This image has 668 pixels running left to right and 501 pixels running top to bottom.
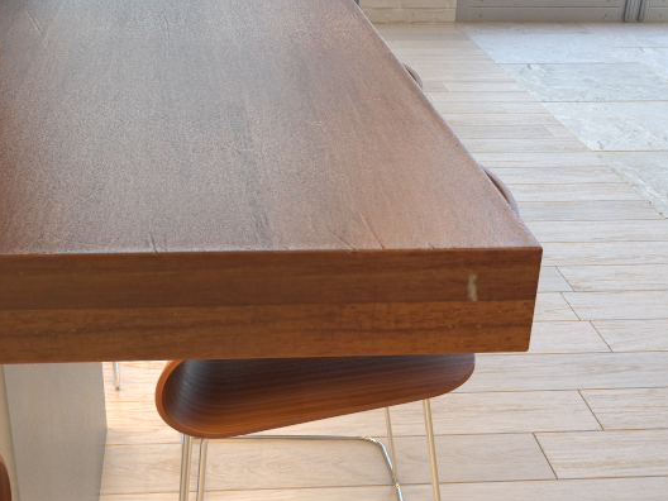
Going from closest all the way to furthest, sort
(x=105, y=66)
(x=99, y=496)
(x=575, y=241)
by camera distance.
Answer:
(x=105, y=66)
(x=99, y=496)
(x=575, y=241)

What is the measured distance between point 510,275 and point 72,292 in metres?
0.27

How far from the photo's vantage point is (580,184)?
3.81m

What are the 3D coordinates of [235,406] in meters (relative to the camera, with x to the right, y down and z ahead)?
(-0.11, 0.17, 1.18)

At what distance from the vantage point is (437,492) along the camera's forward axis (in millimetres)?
1429

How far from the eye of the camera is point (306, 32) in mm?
1293

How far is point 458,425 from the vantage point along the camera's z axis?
2.29 m

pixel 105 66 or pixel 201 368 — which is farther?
pixel 201 368

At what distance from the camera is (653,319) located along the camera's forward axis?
282 centimetres

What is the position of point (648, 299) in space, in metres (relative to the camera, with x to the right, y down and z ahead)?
(0.82, 0.13, 2.94)

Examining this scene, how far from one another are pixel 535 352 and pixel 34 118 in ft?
6.14

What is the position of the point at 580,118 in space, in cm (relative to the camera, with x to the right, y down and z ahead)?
(98, -51, 459)

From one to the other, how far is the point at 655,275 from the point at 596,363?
61 cm

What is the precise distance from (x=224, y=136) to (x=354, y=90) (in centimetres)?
19

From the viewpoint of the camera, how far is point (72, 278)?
666 millimetres

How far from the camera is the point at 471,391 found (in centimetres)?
243

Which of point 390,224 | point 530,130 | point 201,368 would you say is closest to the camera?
point 390,224

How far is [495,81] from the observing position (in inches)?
202

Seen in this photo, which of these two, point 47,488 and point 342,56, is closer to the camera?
point 342,56

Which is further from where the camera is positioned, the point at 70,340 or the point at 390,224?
the point at 390,224

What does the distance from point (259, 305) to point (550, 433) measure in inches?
66.9

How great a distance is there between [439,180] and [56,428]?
2.62 feet

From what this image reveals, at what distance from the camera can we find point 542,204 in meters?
3.61
